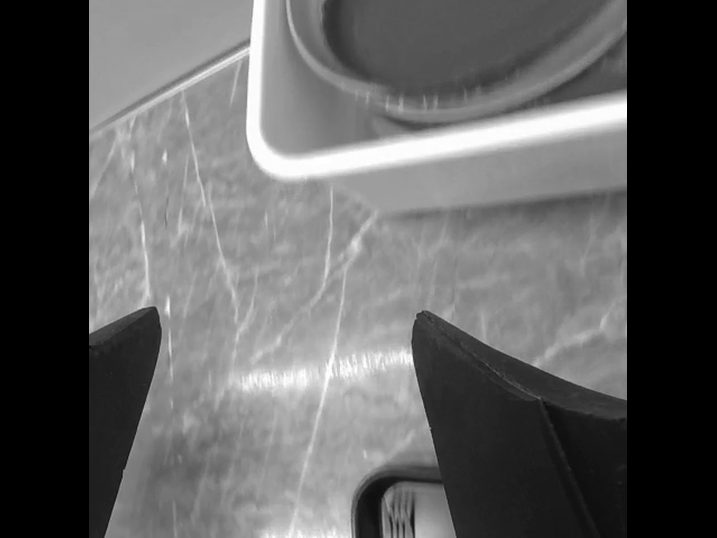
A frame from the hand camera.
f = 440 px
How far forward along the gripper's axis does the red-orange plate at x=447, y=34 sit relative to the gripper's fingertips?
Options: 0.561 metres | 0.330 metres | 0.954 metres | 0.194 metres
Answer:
0.194 metres
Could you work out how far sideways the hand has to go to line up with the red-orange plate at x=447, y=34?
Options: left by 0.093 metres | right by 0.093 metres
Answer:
right by 0.093 metres
